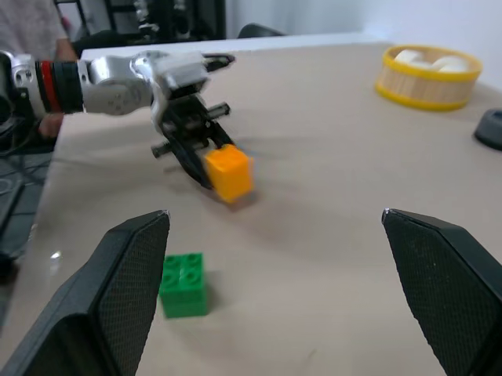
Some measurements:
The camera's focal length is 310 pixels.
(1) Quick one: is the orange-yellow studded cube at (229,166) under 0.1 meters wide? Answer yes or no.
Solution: Yes
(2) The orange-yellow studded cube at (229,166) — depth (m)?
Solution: About 0.296 meters
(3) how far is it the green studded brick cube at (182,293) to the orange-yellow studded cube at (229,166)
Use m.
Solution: About 0.128 meters
